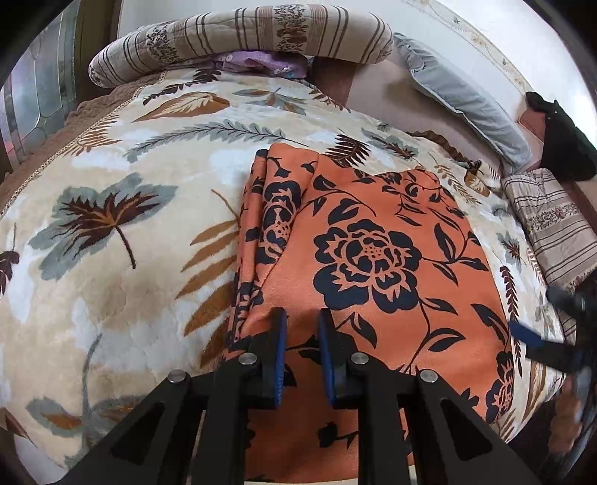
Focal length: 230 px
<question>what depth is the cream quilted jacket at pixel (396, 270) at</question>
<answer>cream quilted jacket not visible</answer>
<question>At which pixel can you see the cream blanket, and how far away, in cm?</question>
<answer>(131, 317), 11.6 cm</answer>
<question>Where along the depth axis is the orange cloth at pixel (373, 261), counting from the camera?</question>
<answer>approximately 13.8 cm</answer>
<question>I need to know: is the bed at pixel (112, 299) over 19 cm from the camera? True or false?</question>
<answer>false</answer>
